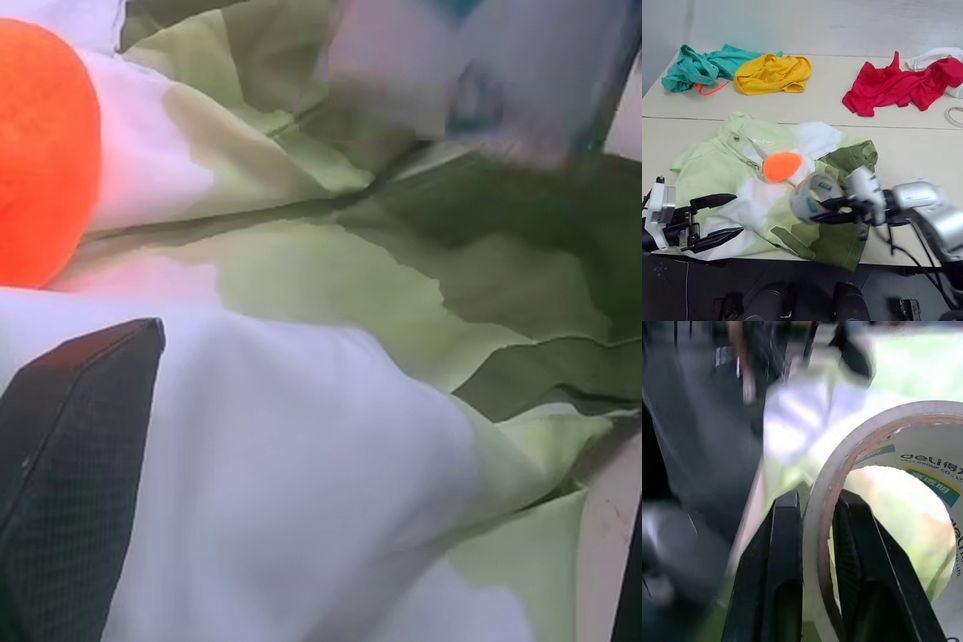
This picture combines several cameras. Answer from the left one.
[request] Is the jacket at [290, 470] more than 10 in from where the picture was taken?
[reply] No.
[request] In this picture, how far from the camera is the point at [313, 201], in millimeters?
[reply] 270 mm.
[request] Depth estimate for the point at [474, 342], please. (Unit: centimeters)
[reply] 21.9 cm.
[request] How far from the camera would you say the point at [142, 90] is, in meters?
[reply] 0.262 m.
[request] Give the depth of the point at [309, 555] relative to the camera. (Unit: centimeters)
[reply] 13.2 cm.
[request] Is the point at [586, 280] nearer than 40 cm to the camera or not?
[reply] Yes.
